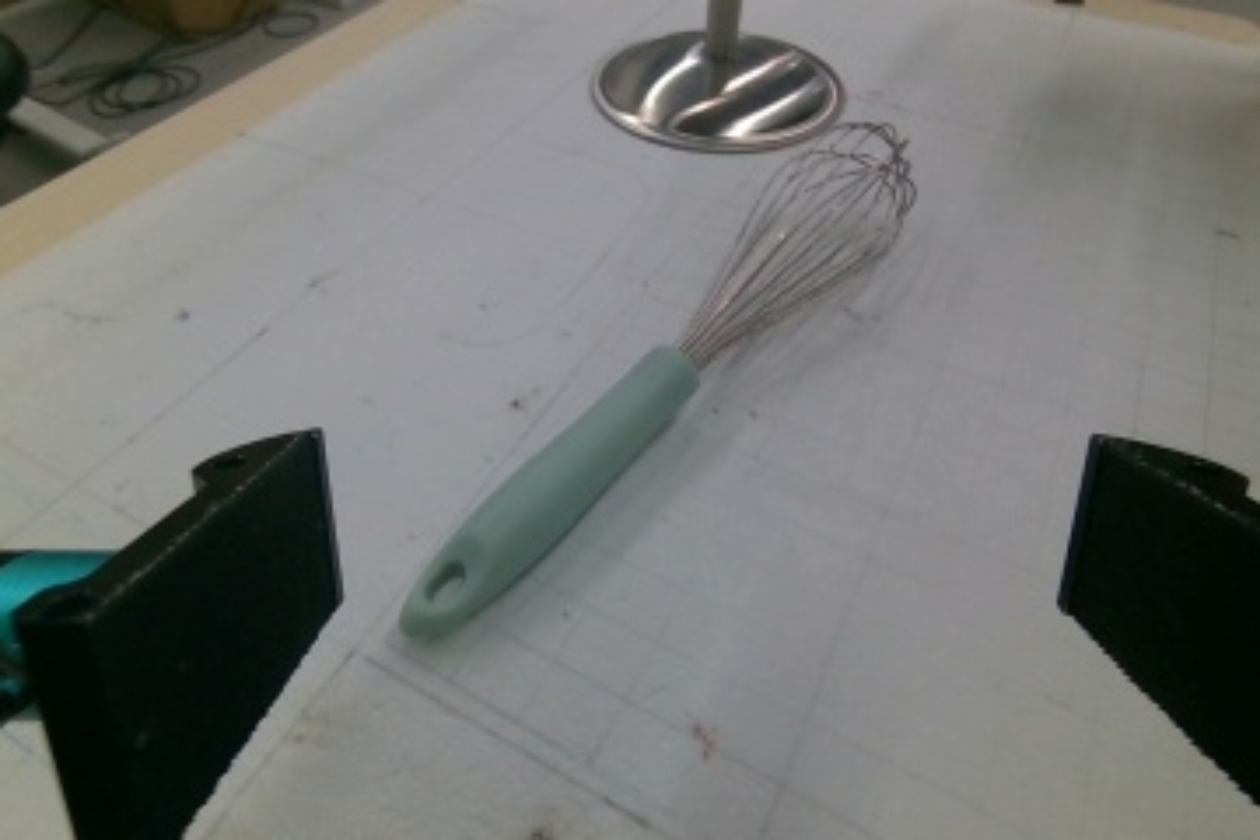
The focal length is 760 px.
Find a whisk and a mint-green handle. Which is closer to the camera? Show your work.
Whisk: at (820, 229), depth ≈ 36.3 cm
Mint-green handle: at (533, 509), depth ≈ 23.7 cm
Comparison: 23.7 < 36.3
Answer: mint-green handle
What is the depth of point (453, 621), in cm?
22.3
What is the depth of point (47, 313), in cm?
32.0
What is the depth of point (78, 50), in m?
1.76
